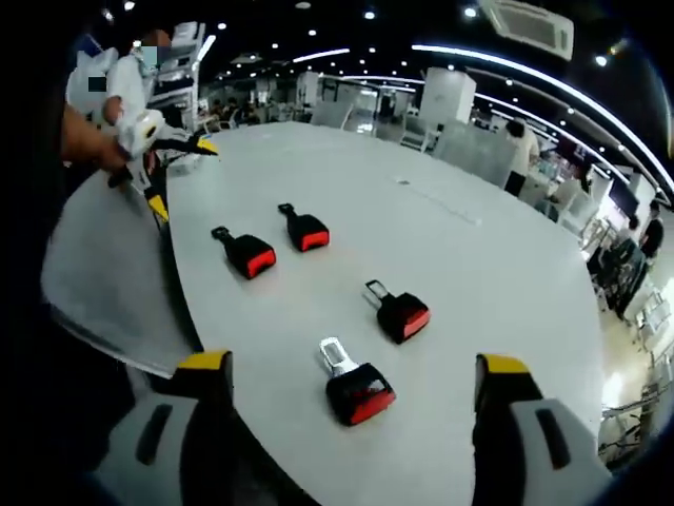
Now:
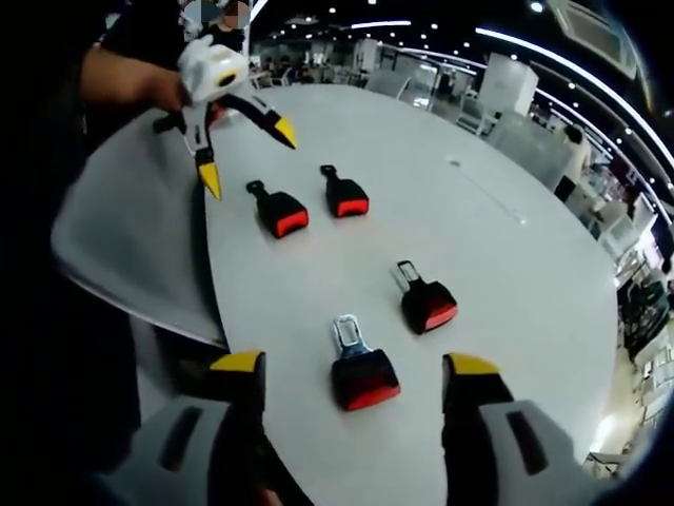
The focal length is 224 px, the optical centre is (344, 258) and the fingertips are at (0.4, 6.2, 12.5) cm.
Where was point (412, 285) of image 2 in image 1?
[383, 301]
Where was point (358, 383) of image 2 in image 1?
[354, 398]
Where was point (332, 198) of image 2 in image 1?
[294, 234]
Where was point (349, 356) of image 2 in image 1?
[339, 375]
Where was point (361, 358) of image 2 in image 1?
[352, 374]
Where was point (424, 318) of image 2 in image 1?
[402, 328]
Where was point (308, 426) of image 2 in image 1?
[315, 447]
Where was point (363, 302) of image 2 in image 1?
[341, 324]
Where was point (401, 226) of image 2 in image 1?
[363, 250]
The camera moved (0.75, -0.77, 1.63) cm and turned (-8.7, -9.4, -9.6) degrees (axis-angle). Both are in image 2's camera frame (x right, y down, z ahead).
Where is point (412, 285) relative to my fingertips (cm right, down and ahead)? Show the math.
Same point in image 1: (383, 301)
Lens distortion: small
Without the rotation = (383, 301) rotated by (8.7, 9.4, 9.6) degrees = (416, 277)
Disparity in y = 277 − 285 = -8 px, too small to triangulate
Estimated depth ≈ 24.2 cm
Right of the camera ≈ 7.6 cm
Down from the camera ≈ 2.9 cm
Offset = (right, down, depth) − fingertips = (7.6, 2.9, 24.2) − (0.4, 6.2, 12.5) = (7.2, -3.3, 11.7) cm
Is that point where the fingertips would close? no
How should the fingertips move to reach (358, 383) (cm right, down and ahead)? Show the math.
Same point in image 1: (354, 398)
Lens distortion: too large to triangulate
Estimated depth ≈ 15.8 cm
Right of the camera ≈ 1.1 cm
Down from the camera ≈ 9.9 cm
Offset = (right, down, depth) − fingertips = (1.1, 9.9, 15.8) − (0.4, 6.2, 12.5) = (0.7, 3.7, 3.3) cm
Is that point where the fingertips would close? no
